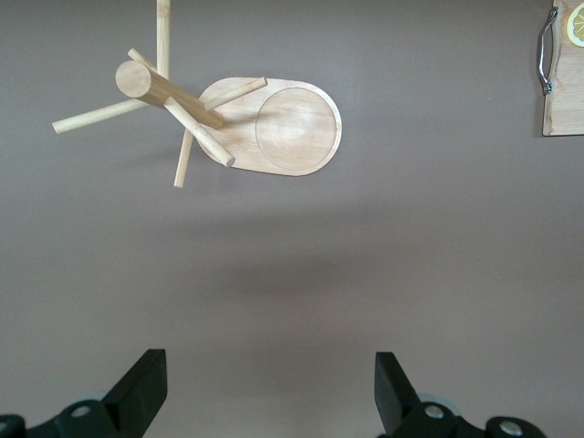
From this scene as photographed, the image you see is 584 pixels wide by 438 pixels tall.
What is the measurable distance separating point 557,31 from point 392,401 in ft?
2.001

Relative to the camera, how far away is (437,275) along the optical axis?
1.889ft

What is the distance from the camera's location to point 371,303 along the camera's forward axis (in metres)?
0.582

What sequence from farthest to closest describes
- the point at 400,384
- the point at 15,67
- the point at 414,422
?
1. the point at 15,67
2. the point at 400,384
3. the point at 414,422

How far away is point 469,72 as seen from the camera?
52.0cm

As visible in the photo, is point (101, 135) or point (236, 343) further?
point (236, 343)

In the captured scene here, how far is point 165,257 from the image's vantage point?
0.560 m

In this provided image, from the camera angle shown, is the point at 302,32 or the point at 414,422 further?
the point at 302,32

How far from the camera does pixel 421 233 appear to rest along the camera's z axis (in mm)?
562

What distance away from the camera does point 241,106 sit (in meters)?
0.516

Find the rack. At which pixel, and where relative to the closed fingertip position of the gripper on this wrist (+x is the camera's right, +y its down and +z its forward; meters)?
[173,93], offset (-0.091, -0.170, 0.130)

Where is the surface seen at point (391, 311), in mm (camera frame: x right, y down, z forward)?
(161, 147, 585)

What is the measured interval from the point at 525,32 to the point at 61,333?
0.858 m

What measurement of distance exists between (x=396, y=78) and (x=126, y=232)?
0.472m

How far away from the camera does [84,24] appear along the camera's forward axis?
0.495 meters

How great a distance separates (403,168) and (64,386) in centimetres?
66.8

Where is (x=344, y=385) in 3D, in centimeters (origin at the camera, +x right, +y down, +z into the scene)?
(8.5, 28.1, 60.8)

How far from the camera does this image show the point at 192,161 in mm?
534
